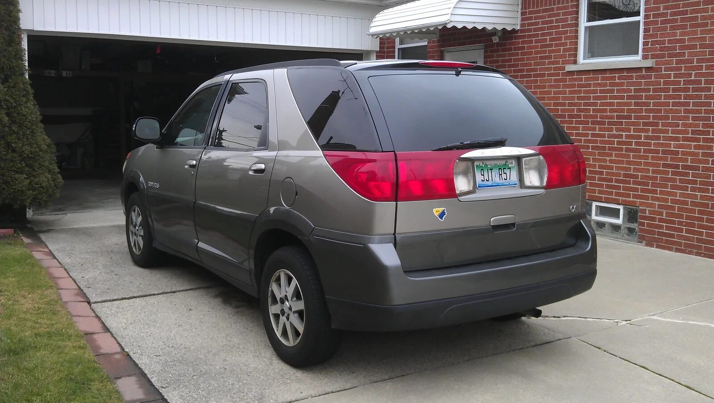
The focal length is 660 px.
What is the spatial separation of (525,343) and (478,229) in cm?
132

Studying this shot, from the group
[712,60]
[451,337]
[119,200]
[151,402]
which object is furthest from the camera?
[119,200]

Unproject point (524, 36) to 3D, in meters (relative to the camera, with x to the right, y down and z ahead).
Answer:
(2.33, -2.29, 9.11)

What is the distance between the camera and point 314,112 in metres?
4.01

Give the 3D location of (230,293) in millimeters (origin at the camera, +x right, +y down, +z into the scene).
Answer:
(-1108, 800, 5719)

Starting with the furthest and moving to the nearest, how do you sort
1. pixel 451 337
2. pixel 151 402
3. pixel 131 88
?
pixel 131 88 → pixel 451 337 → pixel 151 402

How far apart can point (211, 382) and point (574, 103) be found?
6.25 m

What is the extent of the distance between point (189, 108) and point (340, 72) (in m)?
2.23

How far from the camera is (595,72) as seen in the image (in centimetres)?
809

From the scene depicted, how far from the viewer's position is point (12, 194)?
7797 mm

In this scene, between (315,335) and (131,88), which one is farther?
(131,88)

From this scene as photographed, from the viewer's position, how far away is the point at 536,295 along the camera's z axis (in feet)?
12.5

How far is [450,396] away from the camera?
3.71m

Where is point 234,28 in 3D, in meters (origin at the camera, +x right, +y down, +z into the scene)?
(-1.89, -2.65, 10.08)

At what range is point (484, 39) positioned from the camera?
9.82 meters

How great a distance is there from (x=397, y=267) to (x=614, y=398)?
148 centimetres

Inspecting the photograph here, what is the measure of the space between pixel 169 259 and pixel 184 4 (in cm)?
454

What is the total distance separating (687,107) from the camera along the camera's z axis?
711 centimetres

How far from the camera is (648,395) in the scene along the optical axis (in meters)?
3.73

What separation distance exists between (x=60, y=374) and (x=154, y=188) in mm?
2430

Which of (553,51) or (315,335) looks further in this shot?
(553,51)

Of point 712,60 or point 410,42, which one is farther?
point 410,42

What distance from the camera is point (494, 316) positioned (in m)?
3.67
